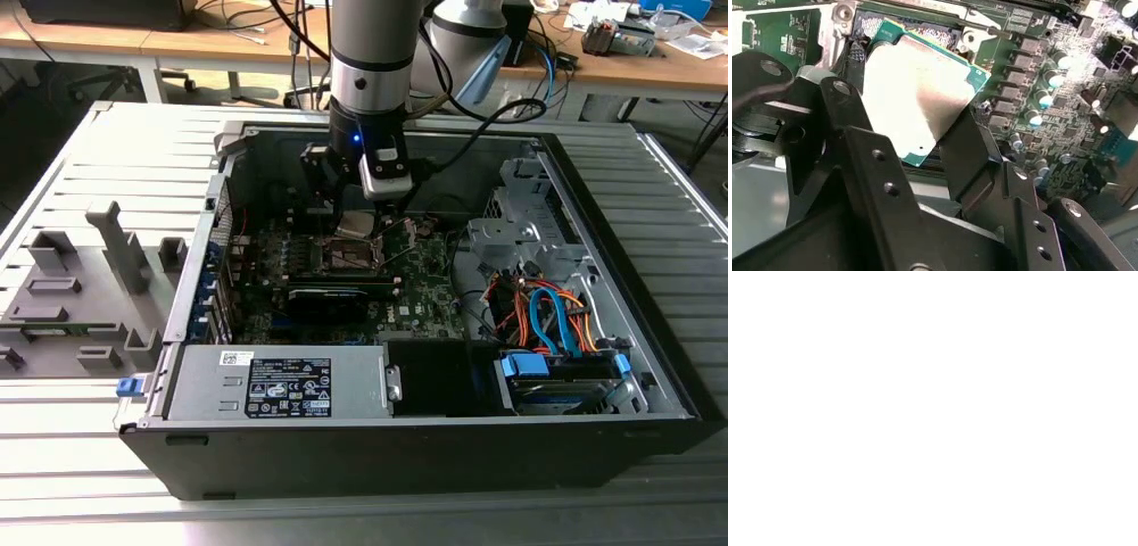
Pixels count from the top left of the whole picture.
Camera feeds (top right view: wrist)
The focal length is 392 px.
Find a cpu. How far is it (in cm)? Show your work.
Position in the image: (914, 89)
Edges: (864, 72), (954, 121)
Span in the image = √((954 − 864)² + (121 − 72)²) = 102 px
Actual span ≈ 4.1 cm
Distance = focal length × actual span ÷ span in the image = 392 × 4.1 ÷ 102 = 15.8 cm
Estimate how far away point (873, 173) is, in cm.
8.4
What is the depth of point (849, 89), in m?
0.122
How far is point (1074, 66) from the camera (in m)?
0.231
